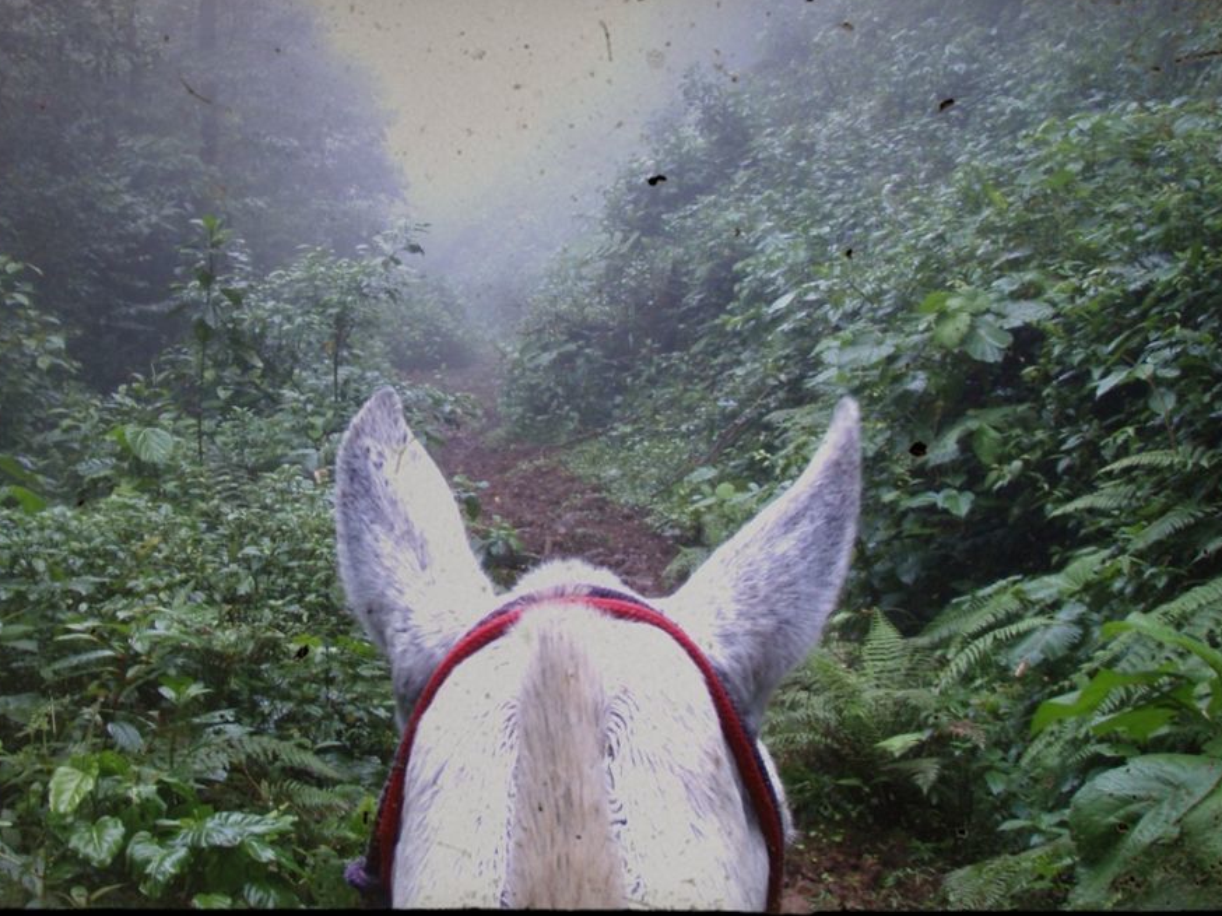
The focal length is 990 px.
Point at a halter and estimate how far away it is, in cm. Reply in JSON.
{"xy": [499, 627], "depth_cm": 57.9}
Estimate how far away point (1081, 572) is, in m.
0.652
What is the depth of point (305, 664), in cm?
71.0
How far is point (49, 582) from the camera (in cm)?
72.2
